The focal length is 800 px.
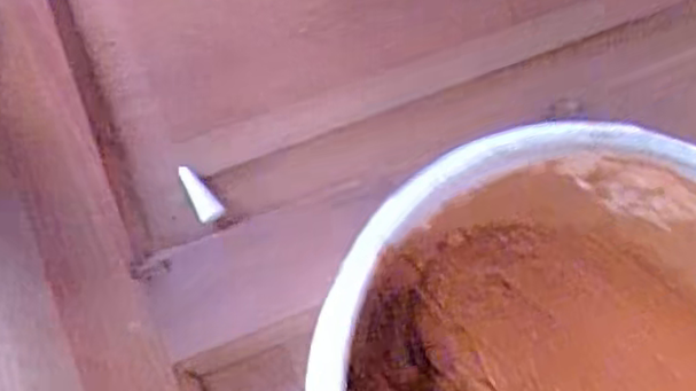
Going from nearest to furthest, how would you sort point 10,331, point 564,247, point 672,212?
point 672,212
point 564,247
point 10,331

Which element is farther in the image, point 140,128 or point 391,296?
point 140,128

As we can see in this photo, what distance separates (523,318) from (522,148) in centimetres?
9.9

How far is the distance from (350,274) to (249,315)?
188mm

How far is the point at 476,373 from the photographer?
1.117 ft

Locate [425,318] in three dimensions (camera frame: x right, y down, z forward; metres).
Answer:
(0.034, 0.053, 0.345)

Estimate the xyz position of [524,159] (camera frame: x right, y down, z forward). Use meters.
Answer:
(0.064, -0.013, 0.288)

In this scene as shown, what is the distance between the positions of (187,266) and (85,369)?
7.6 centimetres

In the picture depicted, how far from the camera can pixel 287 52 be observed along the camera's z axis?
512 millimetres

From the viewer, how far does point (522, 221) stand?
0.359m

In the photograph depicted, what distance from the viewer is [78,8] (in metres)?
0.508

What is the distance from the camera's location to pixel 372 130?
1.590 feet

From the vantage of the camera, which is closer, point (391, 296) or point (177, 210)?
point (391, 296)

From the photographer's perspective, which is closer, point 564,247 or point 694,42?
point 564,247

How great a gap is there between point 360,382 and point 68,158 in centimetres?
23.9

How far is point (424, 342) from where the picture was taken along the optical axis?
13.49 inches

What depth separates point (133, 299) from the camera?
439 millimetres

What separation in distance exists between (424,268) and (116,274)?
0.613 feet

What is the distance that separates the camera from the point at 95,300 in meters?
0.438

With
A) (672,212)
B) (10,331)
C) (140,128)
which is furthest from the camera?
(140,128)

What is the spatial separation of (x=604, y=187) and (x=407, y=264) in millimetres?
88

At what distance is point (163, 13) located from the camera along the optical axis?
0.514m

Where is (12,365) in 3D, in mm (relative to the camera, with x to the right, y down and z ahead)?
(-178, 90, 427)
